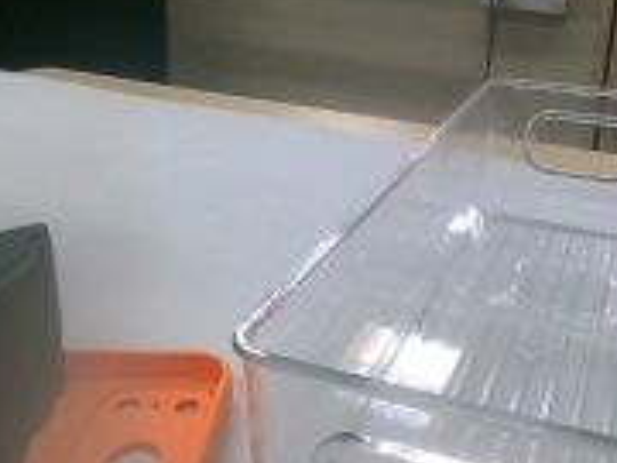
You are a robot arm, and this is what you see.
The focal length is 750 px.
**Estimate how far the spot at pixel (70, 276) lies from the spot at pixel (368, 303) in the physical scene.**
16.4 cm.

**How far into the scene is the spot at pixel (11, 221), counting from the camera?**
39.5 cm.

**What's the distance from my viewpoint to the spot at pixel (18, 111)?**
56.9 cm.

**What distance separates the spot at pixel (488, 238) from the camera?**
36.6 cm.

